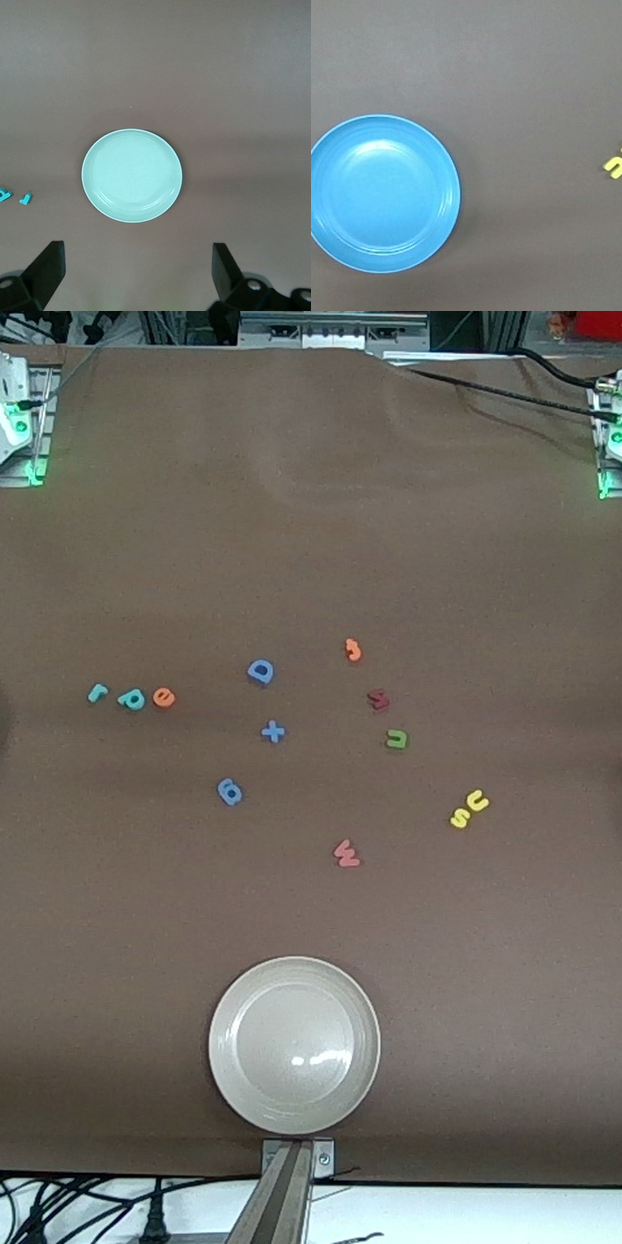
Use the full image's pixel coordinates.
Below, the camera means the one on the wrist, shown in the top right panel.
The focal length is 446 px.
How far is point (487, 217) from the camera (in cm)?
57.5
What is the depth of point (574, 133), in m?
0.562
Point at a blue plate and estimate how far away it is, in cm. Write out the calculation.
Location: (380, 194)
Edges: (379, 115), (379, 272)
Size in pixels = 272 - 115 = 157 px
Actual size ≈ 19.5 cm
Distance = focal length * actual size / size in pixels = 446 * 19.5 / 157 = 55.4 cm
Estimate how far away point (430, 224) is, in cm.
56.2
